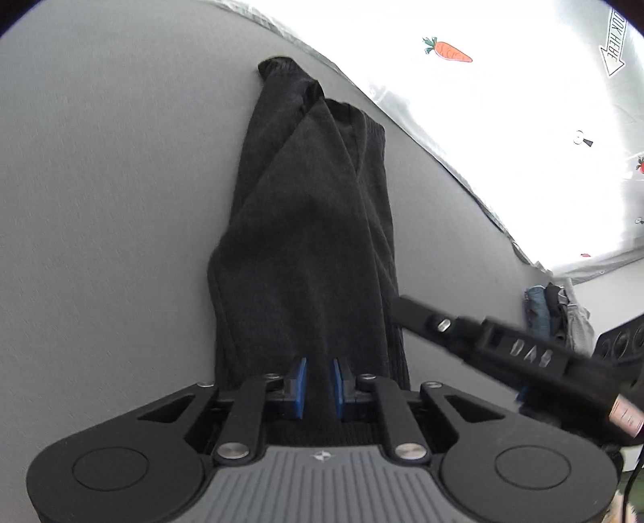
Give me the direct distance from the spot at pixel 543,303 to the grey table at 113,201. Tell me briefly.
Straight line: 86.9 centimetres.
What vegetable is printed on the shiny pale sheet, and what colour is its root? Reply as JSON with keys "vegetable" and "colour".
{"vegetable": "carrot", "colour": "orange"}
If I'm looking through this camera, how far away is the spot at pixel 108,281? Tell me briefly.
Its depth is about 14.6 centimetres.
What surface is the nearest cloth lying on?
It is lying on a smooth, plain grey surface.
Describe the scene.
A folded dark garment lies on a grey surface in front of a black and grey gripper with two blue-tipped fingers. Another robot arm reaches in from the right, near a small group of blue, black and grey clothes. A shiny pale sheet with small printed pictures is at the top right.
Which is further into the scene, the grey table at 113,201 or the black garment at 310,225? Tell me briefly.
It's the black garment.
